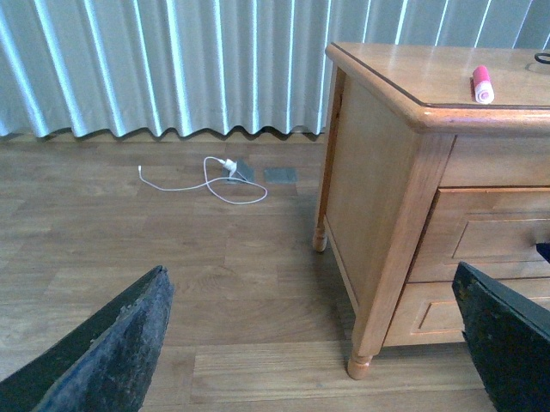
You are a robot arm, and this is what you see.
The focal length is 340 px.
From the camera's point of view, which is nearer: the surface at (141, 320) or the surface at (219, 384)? The surface at (141, 320)
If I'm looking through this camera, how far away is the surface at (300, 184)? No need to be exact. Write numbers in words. One hundred twenty-four centimetres
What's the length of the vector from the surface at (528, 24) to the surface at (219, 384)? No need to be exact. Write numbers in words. One hundred fifty-seven centimetres
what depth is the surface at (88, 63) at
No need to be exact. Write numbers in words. One hundred thirty-four centimetres
